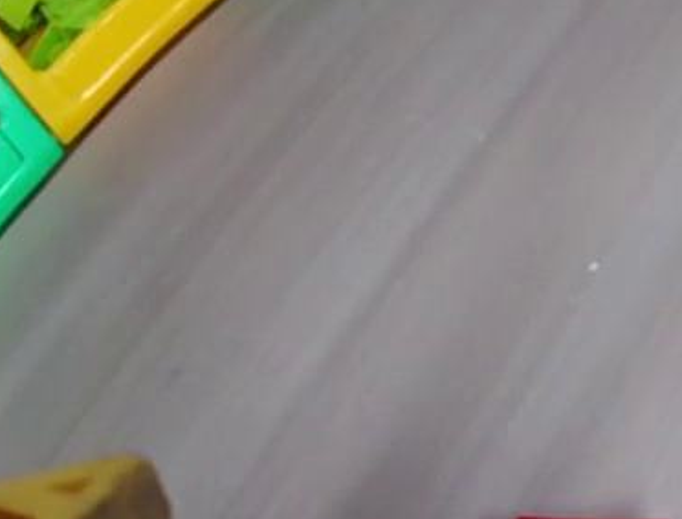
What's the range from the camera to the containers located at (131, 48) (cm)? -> 31.0
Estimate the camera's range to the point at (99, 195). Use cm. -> 32.4
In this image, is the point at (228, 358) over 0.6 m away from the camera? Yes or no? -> No.
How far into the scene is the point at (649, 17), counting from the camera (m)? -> 0.320
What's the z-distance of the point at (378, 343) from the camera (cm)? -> 27.5
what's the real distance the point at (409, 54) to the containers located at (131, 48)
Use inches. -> 4.9
